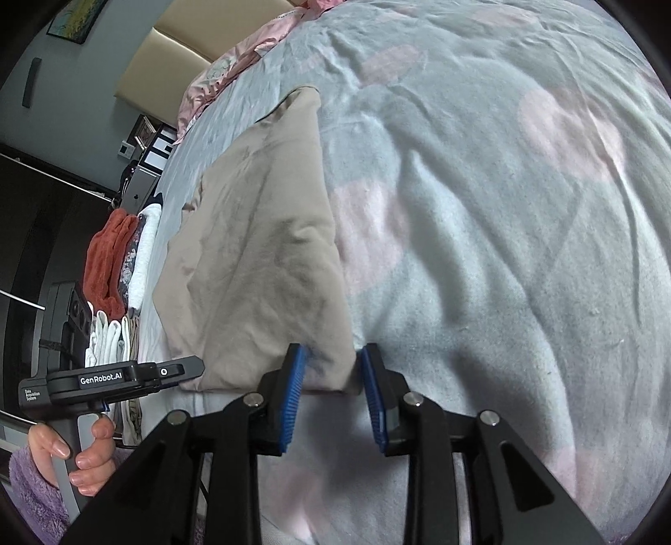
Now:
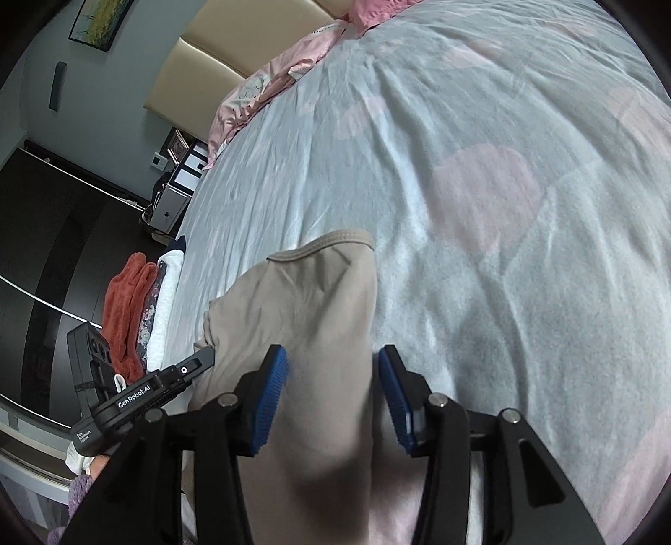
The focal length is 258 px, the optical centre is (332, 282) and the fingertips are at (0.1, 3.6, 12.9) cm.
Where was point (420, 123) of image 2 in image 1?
[355, 50]
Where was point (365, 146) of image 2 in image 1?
[320, 70]
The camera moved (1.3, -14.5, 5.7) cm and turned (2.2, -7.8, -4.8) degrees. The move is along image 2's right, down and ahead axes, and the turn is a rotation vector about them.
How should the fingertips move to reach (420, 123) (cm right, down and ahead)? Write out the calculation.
Match in image 1: (355, 50)
Lens distortion: too large to triangulate
Depth ≈ 16.4 cm
Right of the camera ≈ 6.8 cm
Down from the camera ≈ -12.4 cm
From the fingertips = (right, down, depth) - fingertips = (6.8, -12.4, 16.4) - (0.1, 3.6, 12.9) = (6.7, -16.0, 3.5) cm
Is that point where the fingertips would close? no
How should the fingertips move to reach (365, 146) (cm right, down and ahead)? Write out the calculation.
Match in image 1: (320, 70)
Lens distortion: too large to triangulate
Depth ≈ 20.2 cm
Right of the camera ≈ 2.9 cm
Down from the camera ≈ -11.9 cm
From the fingertips = (right, down, depth) - fingertips = (2.9, -11.9, 20.2) - (0.1, 3.6, 12.9) = (2.8, -15.5, 7.3) cm
Is that point where the fingertips would close? no
